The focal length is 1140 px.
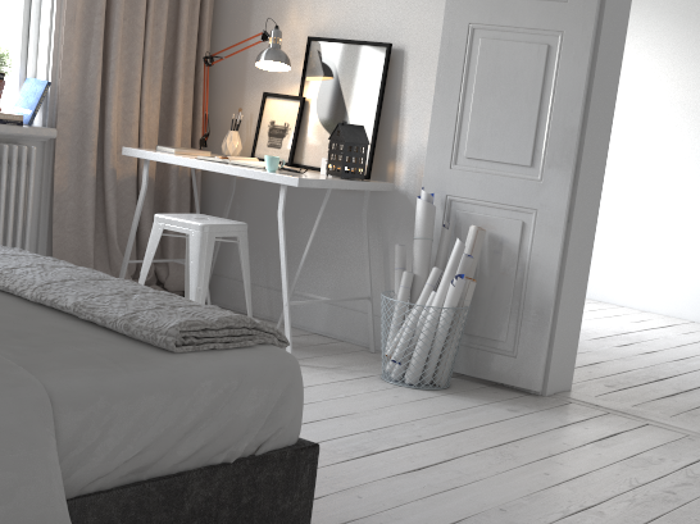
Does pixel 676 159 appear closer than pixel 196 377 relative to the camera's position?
No

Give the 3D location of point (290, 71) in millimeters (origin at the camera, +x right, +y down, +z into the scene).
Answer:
(-284, -920, 5586)

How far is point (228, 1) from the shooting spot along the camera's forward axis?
5830mm

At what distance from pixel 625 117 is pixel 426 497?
5.06 meters

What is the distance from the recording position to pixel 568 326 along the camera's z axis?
4.77 m

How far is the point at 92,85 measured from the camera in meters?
5.34

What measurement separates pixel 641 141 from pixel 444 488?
486 centimetres

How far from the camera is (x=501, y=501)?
3.29m

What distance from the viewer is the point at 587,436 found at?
4.14 meters

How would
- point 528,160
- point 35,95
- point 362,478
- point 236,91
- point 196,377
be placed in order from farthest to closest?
1. point 236,91
2. point 35,95
3. point 528,160
4. point 362,478
5. point 196,377

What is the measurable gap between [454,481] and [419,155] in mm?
2020

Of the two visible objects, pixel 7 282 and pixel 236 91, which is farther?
pixel 236 91

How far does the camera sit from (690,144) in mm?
7438

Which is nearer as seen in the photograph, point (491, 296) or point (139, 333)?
point (139, 333)

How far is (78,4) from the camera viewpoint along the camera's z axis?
526 centimetres

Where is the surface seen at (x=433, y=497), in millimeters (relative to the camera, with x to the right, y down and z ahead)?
(243, 684, 3256)

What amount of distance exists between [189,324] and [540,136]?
262 cm

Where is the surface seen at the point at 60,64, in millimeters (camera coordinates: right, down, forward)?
(-1311, -894, 5328)

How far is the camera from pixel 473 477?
3.51 meters

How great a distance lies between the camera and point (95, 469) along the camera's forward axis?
2060 millimetres

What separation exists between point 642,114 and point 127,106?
3716mm

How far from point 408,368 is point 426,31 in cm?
153

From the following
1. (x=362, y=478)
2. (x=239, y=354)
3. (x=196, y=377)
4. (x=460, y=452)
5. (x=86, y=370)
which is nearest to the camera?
(x=86, y=370)
